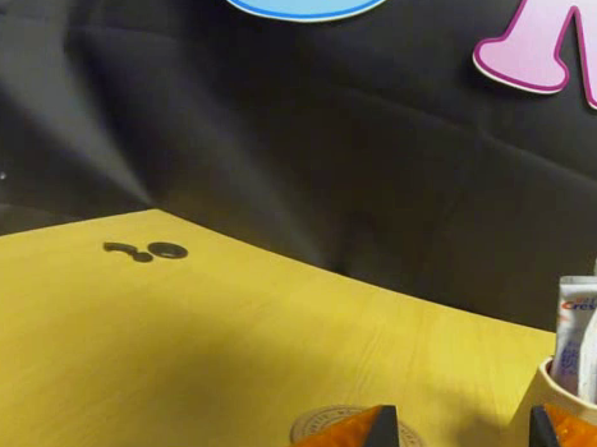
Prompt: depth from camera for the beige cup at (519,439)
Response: 188 millimetres

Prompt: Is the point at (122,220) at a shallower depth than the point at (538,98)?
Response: No

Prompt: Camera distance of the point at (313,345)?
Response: 383 millimetres

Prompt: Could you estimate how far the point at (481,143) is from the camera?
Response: 452 millimetres

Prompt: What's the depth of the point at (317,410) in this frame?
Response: 277 millimetres

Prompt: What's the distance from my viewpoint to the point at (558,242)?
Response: 454 millimetres

